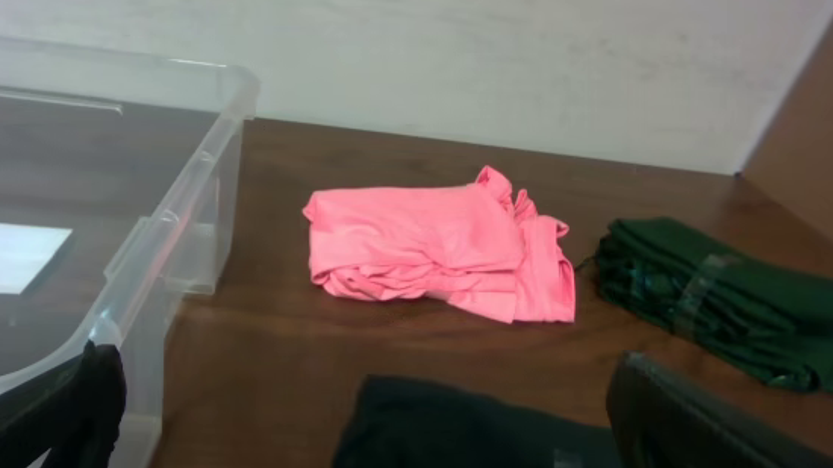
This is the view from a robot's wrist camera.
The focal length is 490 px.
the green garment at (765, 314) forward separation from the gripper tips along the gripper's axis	20 cm
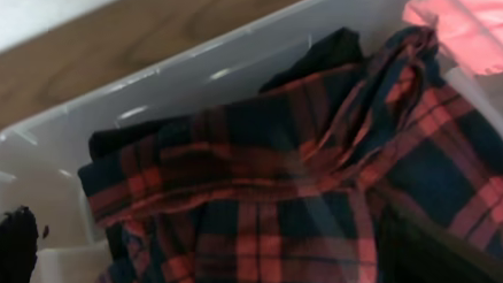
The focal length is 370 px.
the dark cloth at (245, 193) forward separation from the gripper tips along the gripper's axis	13 cm
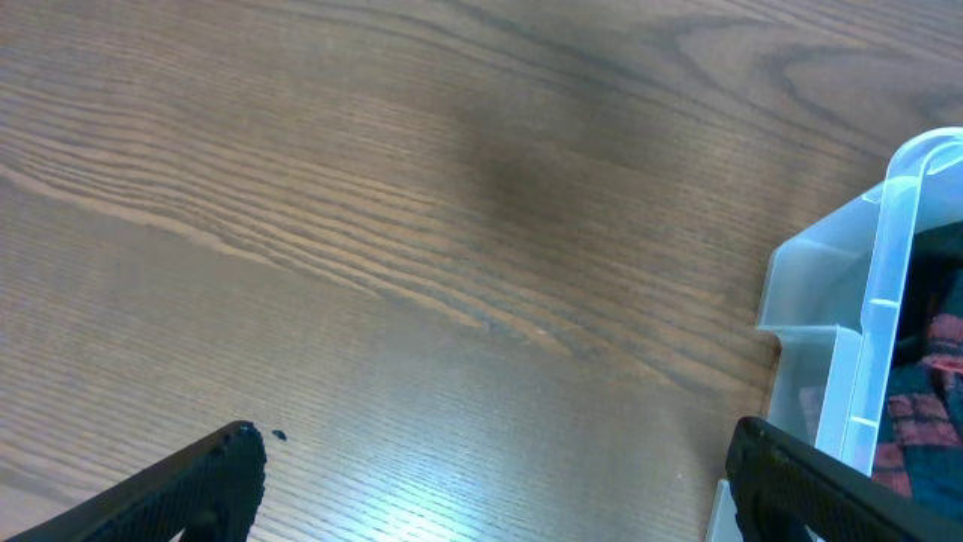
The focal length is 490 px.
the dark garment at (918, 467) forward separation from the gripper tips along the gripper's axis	11 cm
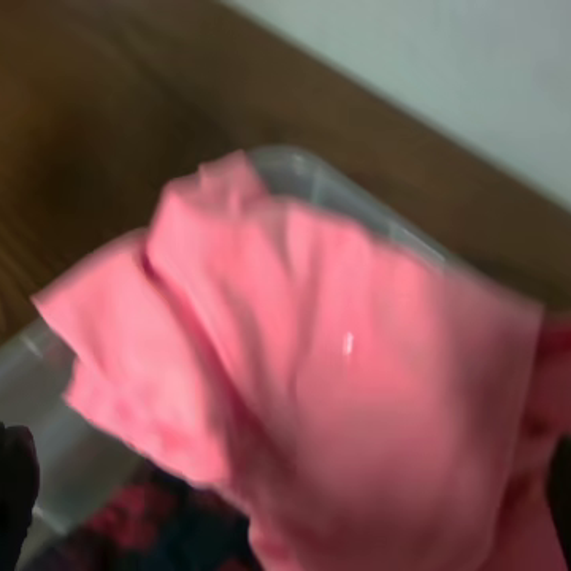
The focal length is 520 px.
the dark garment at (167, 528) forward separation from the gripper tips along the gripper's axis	8 cm
